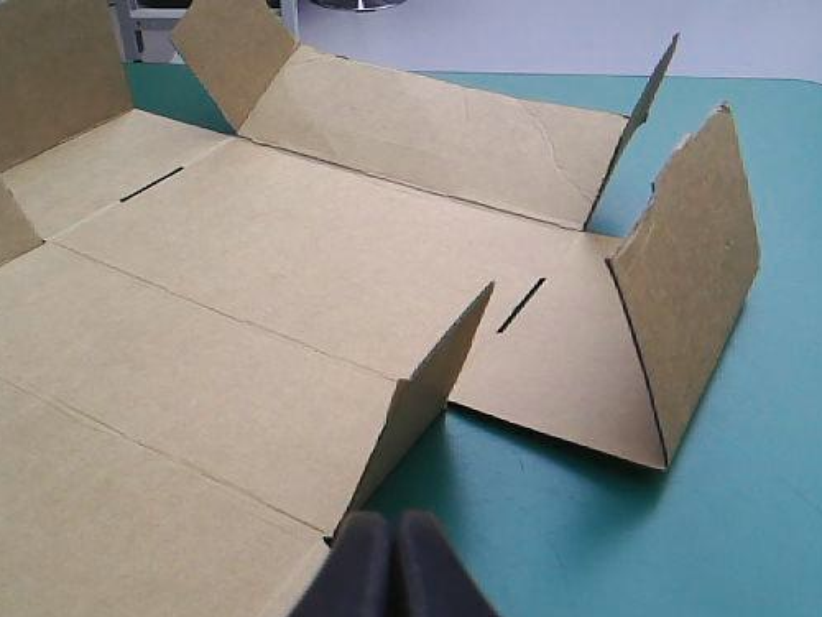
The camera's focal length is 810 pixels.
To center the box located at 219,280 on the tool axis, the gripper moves 9.4 cm to the left and 5.0 cm down.
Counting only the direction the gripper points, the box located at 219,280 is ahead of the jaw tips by 34.3 cm.
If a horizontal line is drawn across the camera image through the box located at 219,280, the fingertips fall below it.
